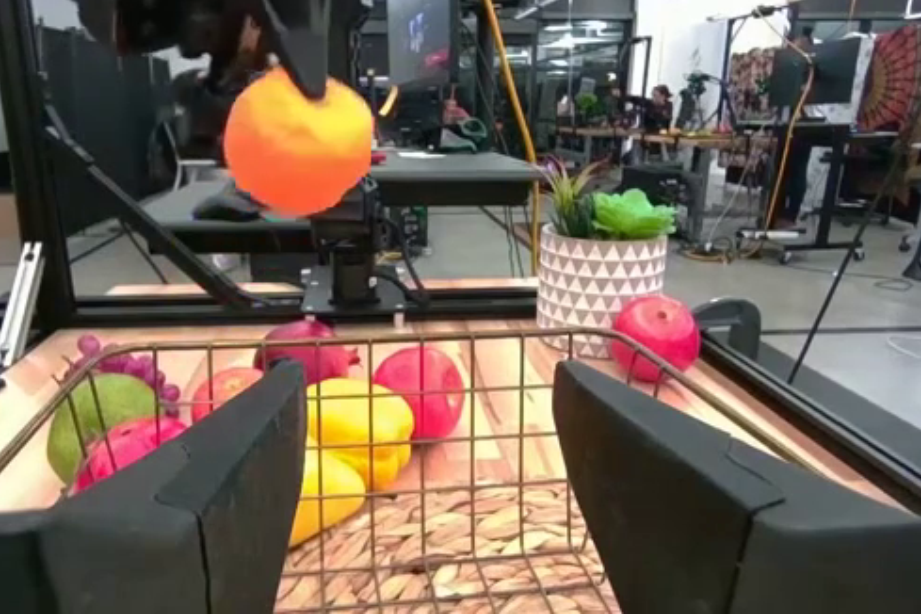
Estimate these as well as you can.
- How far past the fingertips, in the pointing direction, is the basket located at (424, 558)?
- Something like 17.0 cm.
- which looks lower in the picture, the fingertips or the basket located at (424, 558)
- In the picture, the basket located at (424, 558) appears lower than the fingertips.
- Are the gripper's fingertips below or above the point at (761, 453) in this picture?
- In the picture, the gripper's fingertips are above the point at (761, 453).
